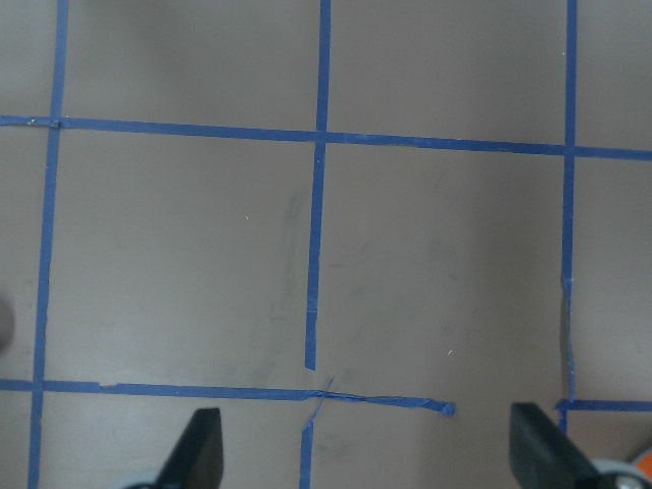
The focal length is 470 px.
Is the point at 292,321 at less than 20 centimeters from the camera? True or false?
False
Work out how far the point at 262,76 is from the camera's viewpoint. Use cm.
43.7
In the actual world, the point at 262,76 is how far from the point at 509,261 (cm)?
28.7
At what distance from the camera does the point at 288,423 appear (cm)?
43.5
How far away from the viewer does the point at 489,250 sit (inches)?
17.5
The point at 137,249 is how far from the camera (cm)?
43.1
